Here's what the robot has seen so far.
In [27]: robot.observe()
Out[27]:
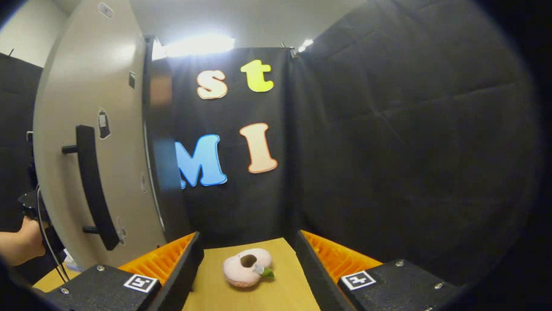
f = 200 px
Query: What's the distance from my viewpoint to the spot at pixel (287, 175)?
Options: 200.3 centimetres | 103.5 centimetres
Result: 103.5 centimetres
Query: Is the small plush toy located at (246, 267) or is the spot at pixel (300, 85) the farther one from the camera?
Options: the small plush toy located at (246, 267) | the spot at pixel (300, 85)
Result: the spot at pixel (300, 85)
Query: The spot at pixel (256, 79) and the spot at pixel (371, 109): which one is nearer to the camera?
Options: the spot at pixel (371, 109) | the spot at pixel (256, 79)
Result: the spot at pixel (371, 109)
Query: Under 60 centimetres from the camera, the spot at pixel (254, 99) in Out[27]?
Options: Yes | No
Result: No
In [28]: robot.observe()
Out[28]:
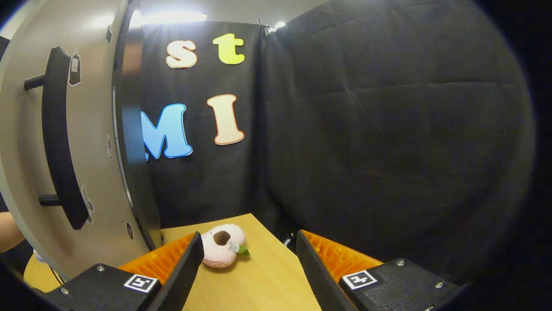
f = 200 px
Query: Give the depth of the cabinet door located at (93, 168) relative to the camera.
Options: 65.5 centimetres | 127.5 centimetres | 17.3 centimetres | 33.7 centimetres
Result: 17.3 centimetres
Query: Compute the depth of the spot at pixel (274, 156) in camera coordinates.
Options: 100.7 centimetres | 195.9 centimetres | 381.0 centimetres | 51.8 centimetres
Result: 100.7 centimetres
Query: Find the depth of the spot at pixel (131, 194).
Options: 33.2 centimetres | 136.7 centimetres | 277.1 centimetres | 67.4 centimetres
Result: 33.2 centimetres
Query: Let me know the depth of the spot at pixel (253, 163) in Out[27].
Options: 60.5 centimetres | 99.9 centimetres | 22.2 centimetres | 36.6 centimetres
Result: 99.9 centimetres
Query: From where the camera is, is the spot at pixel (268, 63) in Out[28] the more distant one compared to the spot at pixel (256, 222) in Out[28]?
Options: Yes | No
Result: Yes
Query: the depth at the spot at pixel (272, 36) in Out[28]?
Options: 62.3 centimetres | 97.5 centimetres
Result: 97.5 centimetres
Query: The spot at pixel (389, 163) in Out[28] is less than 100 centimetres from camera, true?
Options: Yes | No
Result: Yes
